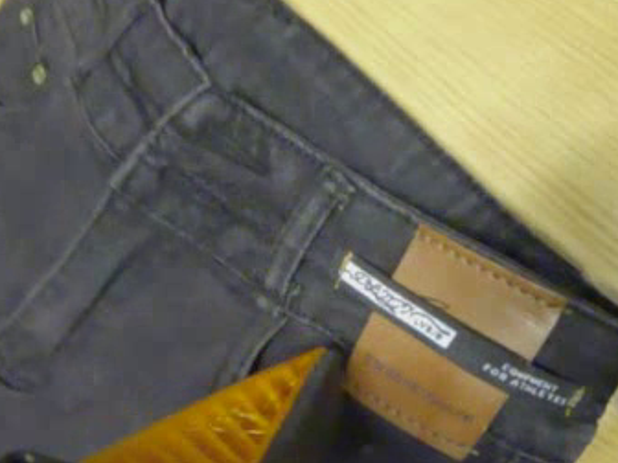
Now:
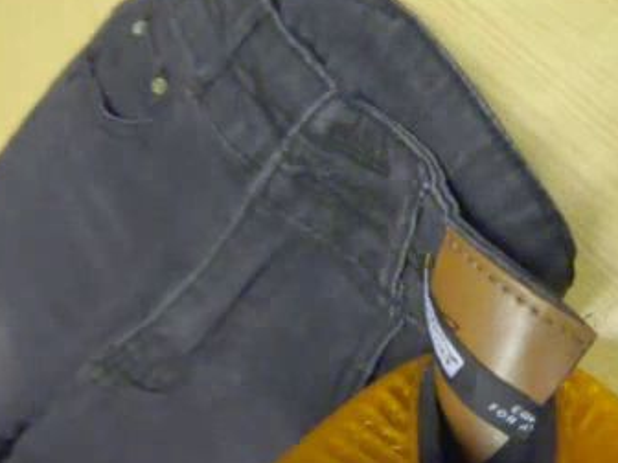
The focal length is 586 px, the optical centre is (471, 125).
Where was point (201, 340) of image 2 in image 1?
[64, 338]
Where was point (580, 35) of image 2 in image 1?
[455, 26]
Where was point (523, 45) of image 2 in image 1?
[396, 35]
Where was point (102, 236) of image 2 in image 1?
out of view
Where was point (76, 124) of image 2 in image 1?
out of view
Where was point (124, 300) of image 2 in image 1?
out of view
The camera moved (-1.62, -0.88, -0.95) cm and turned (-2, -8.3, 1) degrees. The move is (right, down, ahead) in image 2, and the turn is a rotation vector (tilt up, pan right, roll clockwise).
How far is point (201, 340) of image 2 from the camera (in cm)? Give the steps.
Same point in image 1: (64, 338)
Lens distortion: too large to triangulate
Estimated depth ~ 18.1 cm
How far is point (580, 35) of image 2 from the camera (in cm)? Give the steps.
Same point in image 1: (455, 26)
Lens distortion: too large to triangulate
Estimated depth ~ 20.0 cm
